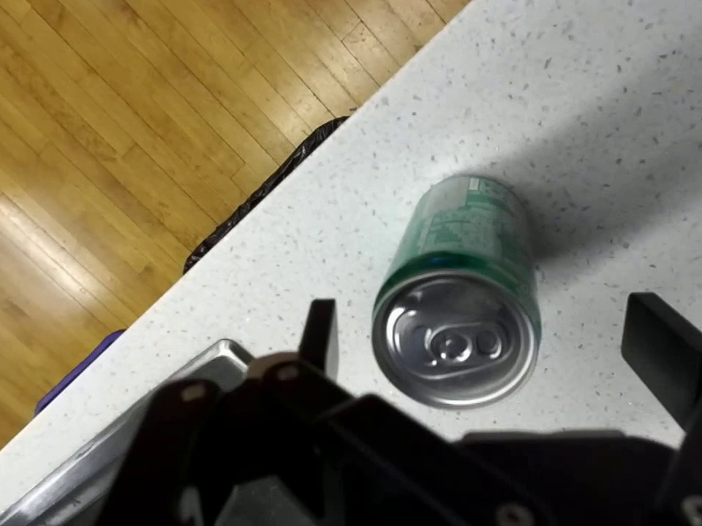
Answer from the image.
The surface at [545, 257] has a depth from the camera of 254 millimeters.
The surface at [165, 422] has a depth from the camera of 102 millimeters.
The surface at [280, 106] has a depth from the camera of 1127 millimeters.
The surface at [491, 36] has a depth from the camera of 220 millimeters.
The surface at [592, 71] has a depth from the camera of 216 millimeters.
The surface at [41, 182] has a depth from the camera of 1333 millimeters.
